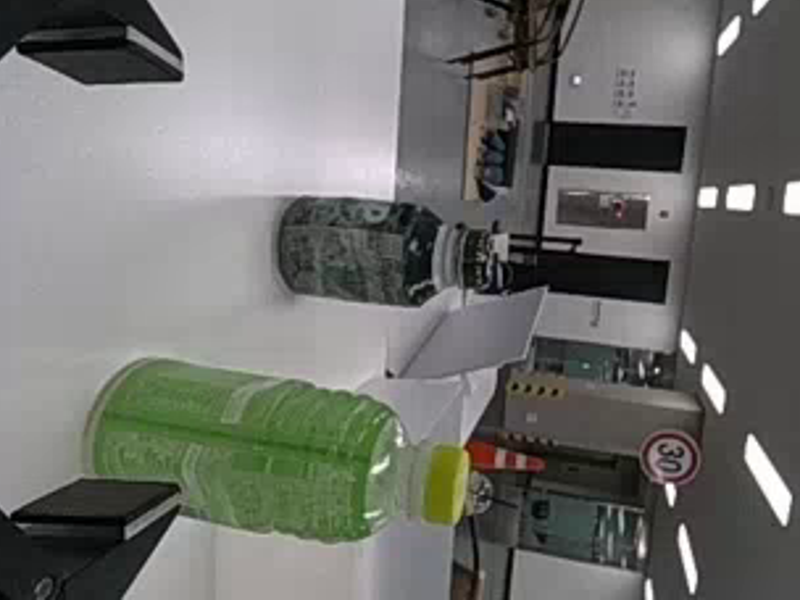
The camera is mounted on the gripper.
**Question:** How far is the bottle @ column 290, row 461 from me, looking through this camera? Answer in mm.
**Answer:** 213 mm

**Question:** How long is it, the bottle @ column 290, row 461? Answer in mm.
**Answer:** 155 mm

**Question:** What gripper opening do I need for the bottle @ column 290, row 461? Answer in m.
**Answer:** 0.060 m

